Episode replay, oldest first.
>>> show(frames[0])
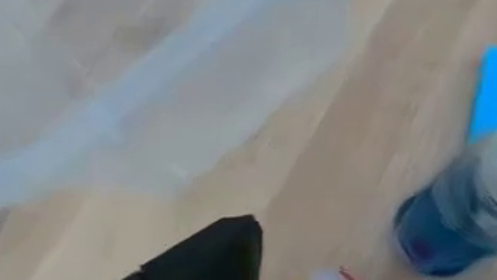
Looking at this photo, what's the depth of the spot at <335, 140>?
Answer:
Approx. 11.4 inches.
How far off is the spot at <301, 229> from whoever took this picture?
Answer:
Approx. 11.0 inches.
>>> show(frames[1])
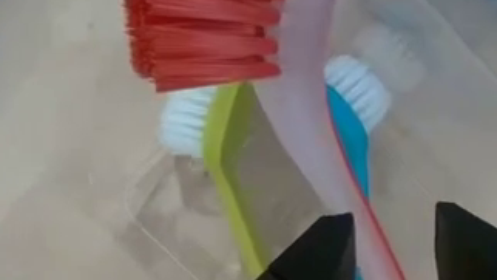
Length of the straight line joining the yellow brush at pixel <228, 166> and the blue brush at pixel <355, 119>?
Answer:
Approx. 2.5 inches.
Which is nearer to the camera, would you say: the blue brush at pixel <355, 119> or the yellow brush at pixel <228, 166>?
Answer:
The blue brush.
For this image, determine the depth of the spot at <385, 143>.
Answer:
Approx. 9.3 inches.
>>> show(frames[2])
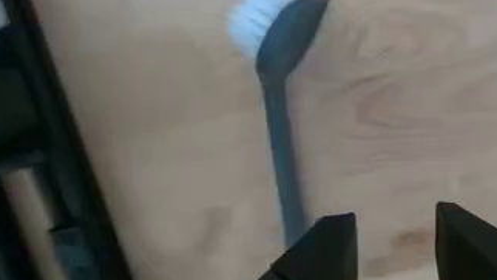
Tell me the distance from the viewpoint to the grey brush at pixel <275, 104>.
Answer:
Approx. 10.0 inches.
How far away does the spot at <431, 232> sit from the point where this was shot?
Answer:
Approx. 9.7 inches.
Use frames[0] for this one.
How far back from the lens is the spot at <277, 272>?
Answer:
Approx. 10.8 inches.
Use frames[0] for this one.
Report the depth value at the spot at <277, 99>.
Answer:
Approx. 12.0 inches.
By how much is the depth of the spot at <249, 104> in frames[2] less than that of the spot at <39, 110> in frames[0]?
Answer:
2.8 inches.
